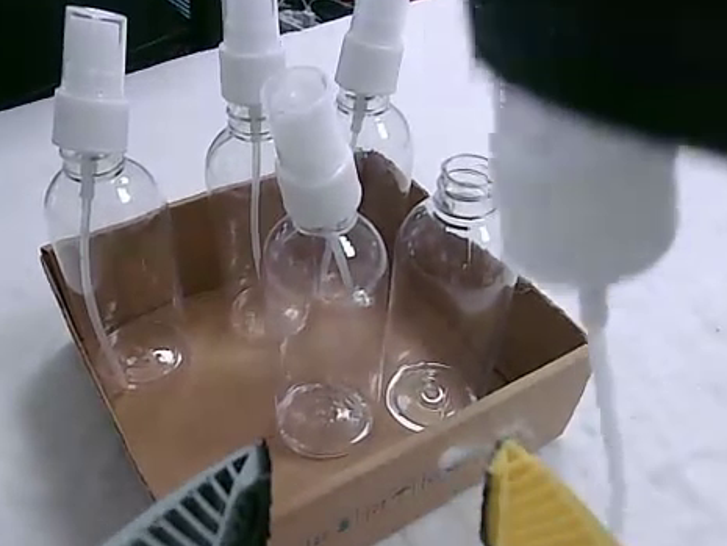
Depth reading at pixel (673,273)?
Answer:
37.2 centimeters.
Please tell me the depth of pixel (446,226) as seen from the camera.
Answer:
23.3 centimeters.
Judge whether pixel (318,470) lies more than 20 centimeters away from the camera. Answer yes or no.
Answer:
Yes.
